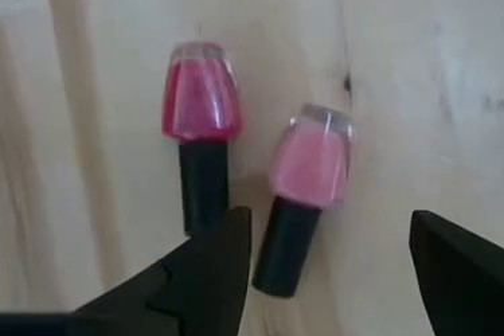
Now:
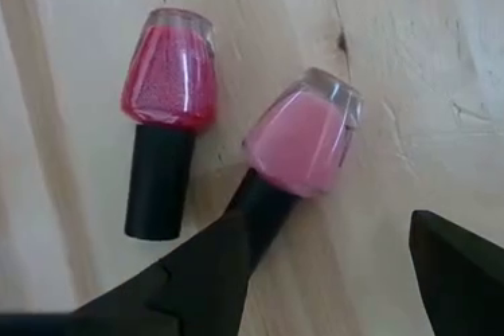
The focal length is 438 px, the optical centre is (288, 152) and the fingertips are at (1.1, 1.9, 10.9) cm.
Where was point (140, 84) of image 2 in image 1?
[178, 106]
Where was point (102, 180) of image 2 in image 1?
[135, 182]
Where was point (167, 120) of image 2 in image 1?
[201, 137]
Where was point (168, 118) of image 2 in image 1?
[202, 136]
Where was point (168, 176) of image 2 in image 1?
[210, 187]
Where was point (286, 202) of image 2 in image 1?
[301, 215]
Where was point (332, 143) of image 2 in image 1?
[335, 168]
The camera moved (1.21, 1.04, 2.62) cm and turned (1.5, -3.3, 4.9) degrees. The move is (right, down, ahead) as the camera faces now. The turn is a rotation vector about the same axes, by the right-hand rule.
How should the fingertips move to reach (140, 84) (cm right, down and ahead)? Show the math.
Same point in image 1: (178, 106)
Lens distortion: small
Without the rotation = (178, 106) rotated by (-1.5, 3.3, -4.9) degrees = (202, 126)
Shift in x = 202 - 140 = 62 px
Pixels from centre = 202 - 288 = -86 px
Depth = (focal length * move right - pixels from centre * move ahead) / shift = (438 * 1.21 - (-86) * 2.62) / 62 = (529.98 - (-225.32)) / 62 = 755.3 / 62 = 12.2 cm
Right of the camera = (x - centre x) * depth / focal length = (140 - 288) * 12.2 / 438 = -4.1 cm
Down from the camera = (y - centre y) * depth / focal length = (84 - 152) * 12.2 / 438 = -1.9 cm
From the fingertips = (right, down, depth) - fingertips = (-4.1, -1.9, 12.2) - (1.1, 1.9, 10.9) = (-5.2, -3.8, 1.3) cm
Would the fingertips close on that exact spot? no
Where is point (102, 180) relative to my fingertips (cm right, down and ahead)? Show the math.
Same point in image 1: (135, 182)
Lens distortion: small
Without the rotation = (135, 182) rotated by (-1.5, 3.3, -4.9) degrees = (166, 205)
Shift in x = 166 - 102 = 64 px
Pixels from centre = 166 - 288 = -122 px
Depth = (focal length * move right - pixels from centre * move ahead) / shift = (438 * 1.21 - (-122) * 2.62) / 64 = (529.98 - (-319.64)) / 64 = 849.62 / 64 = 13.3 cm
Right of the camera = (x - centre x) * depth / focal length = (102 - 288) * 13.3 / 438 = -5.6 cm
Down from the camera = (y - centre y) * depth / focal length = (180 - 152) * 13.3 / 438 = 0.9 cm
From the fingertips = (right, down, depth) - fingertips = (-5.6, 0.9, 13.3) - (1.1, 1.9, 10.9) = (-6.7, -1.0, 2.4) cm
Would the fingertips close on that exact spot? no
